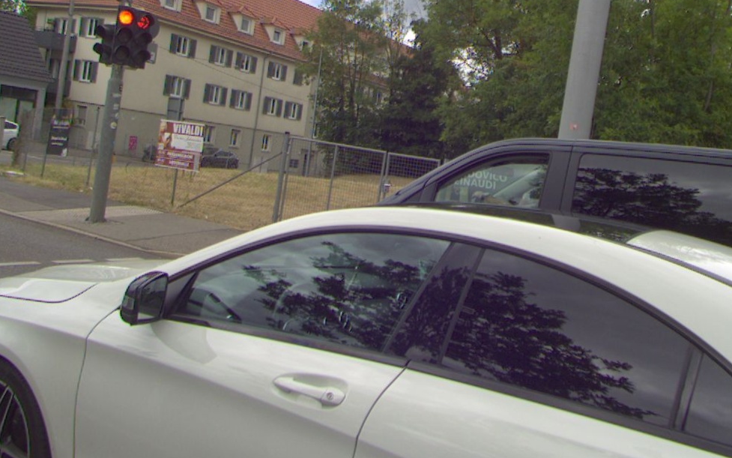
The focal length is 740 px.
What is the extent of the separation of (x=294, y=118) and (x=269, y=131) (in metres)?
3.56

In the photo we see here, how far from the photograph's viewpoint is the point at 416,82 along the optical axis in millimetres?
44912

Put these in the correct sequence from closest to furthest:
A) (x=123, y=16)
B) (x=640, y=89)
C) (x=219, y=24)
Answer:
1. (x=640, y=89)
2. (x=123, y=16)
3. (x=219, y=24)

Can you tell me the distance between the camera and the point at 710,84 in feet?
37.6

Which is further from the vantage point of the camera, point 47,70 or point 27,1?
point 27,1

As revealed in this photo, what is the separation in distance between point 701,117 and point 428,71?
118 feet

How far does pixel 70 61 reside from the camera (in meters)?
50.9

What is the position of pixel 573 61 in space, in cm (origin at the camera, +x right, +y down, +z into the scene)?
(309, -240, 1070)

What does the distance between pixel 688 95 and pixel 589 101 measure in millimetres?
3123

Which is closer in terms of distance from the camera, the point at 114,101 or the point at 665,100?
the point at 665,100

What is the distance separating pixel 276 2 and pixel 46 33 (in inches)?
861

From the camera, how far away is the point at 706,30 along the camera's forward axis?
11.2 meters

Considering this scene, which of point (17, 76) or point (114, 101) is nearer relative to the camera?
point (17, 76)

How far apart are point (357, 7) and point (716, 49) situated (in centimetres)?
3254

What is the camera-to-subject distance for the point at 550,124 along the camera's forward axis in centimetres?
1029

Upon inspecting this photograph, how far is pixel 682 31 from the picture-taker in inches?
495

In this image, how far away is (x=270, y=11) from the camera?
63577mm

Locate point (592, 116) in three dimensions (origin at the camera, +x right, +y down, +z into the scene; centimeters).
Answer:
(294, -141, 940)

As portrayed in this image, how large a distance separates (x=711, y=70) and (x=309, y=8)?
206 ft

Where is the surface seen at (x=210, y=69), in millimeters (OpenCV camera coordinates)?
(-11616, -11510, 54933)

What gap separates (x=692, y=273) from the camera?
1788 millimetres

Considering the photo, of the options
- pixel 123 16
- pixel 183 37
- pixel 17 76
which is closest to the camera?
pixel 17 76

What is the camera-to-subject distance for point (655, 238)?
2133 millimetres
